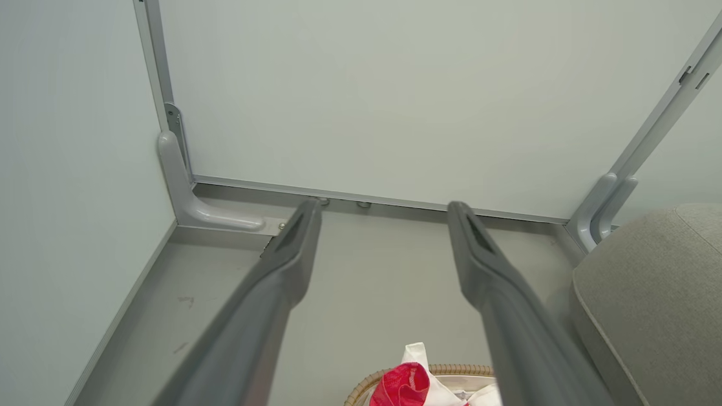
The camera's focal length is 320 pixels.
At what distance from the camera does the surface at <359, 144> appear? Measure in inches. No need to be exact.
Measured from the camera, the surface at <359, 144> is 25 in away.
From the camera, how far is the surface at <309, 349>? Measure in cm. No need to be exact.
From where the picture was taken, the surface at <309, 349> is about 53 cm away.
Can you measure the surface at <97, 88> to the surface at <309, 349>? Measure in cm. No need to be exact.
The real-world distance between the surface at <97, 88> and the surface at <309, 349> is approximately 47 cm.
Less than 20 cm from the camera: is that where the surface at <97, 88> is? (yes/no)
no
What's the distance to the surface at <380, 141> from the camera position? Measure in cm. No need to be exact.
The camera is separated from the surface at <380, 141> by 65 cm.
